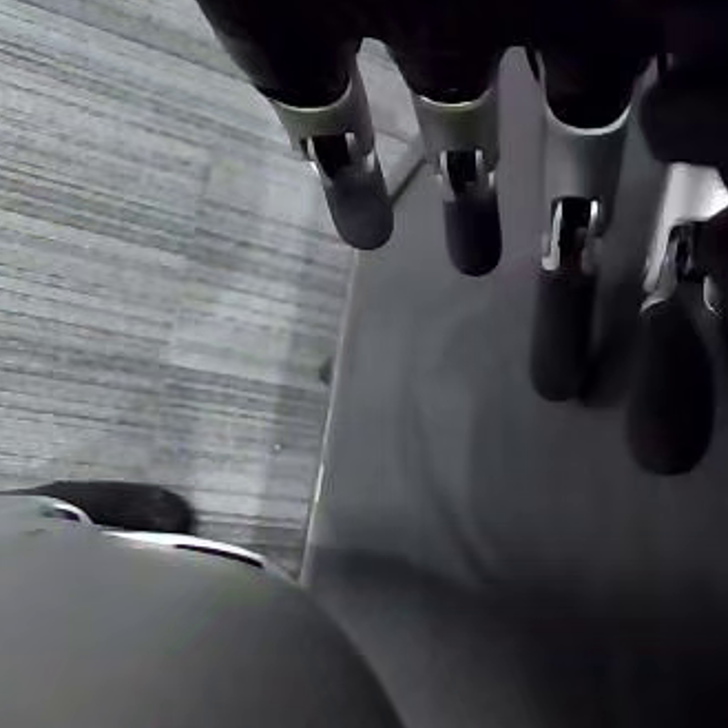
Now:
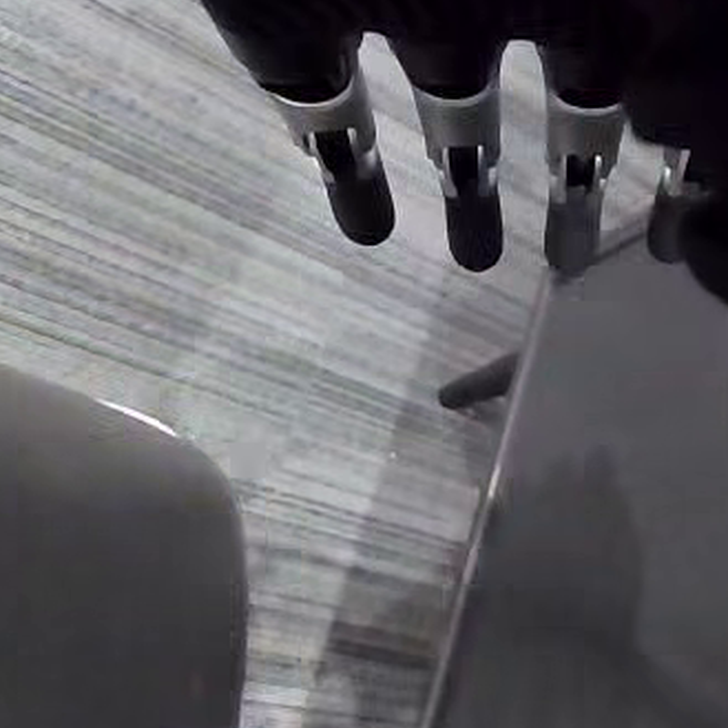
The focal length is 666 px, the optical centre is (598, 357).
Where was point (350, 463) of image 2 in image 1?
[224, 464]
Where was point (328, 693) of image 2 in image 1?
hidden
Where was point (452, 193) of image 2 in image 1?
on the gripper
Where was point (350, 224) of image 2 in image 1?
on the gripper
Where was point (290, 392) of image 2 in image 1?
[137, 400]
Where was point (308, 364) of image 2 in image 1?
[152, 365]
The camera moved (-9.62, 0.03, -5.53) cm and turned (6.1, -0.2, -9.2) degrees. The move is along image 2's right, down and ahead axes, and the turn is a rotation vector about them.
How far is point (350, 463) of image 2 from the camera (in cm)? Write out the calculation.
Match in image 1: (224, 464)
Lens distortion: small
Without the rotation = (224, 464) rotated by (-6.1, 0.2, 9.2) degrees = (202, 475)
Parallax in x = 202 - 350 = -148 px
Pixels from centre = 202 - 598 = -396 px
Depth = (focal length × move right - pixels from centre × move ahead) / parallax = (666 × (-9.62) - (-396) × (-5.53)) / (-148) = (-6406.92 - 2189.88) / (-148) = -8596.8 / (-148) = 58.1 cm
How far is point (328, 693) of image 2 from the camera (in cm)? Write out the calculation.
Match in image 1: hidden, so can't triangulate
Depth by eye ≈ 55.9 cm
